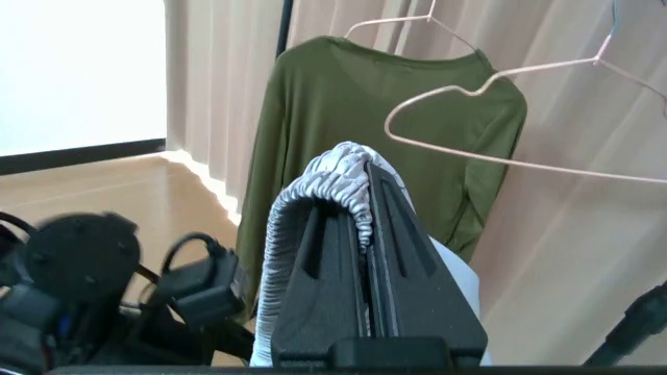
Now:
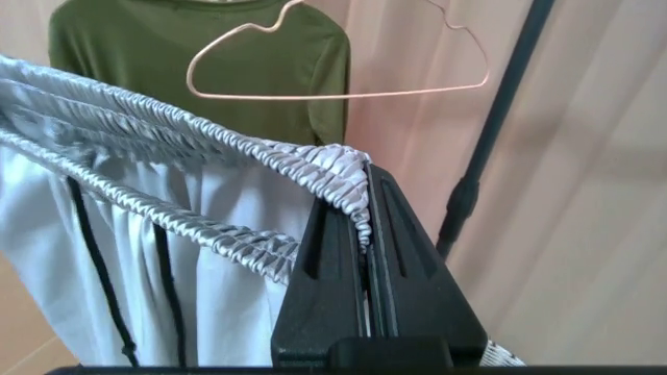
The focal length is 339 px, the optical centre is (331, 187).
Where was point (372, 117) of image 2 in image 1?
[526, 187]
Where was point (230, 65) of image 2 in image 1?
[406, 113]
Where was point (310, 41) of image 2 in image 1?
[485, 102]
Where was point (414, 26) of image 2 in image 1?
[600, 103]
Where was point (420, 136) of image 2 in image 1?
[576, 216]
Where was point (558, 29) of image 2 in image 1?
out of view
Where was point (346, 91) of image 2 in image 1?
[511, 155]
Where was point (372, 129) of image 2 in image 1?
[520, 196]
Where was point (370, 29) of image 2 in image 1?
[546, 99]
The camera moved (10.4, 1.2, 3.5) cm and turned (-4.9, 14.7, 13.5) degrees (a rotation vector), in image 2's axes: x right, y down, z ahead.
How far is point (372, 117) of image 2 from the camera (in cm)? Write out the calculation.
Match in image 1: (526, 187)
Lens distortion: small
With the camera's turn undone = (526, 187) rotated by (4.9, -14.7, -13.5) degrees = (417, 128)
Disparity in x = 417 − 372 = 45 px
Pixels from centre = 417 − 331 = 86 px
Depth = (focal length × move right − pixels from centre × move ahead) / disparity = (339 × 10.4 − 86 × 3.5) / 45 = (3525.6 − 301) / 45 = 3224.6 / 45 = 71.7 cm
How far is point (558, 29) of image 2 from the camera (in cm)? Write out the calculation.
Match in image 1: out of view, so can't triangulate
Depth by eye ≈ 54.9 cm
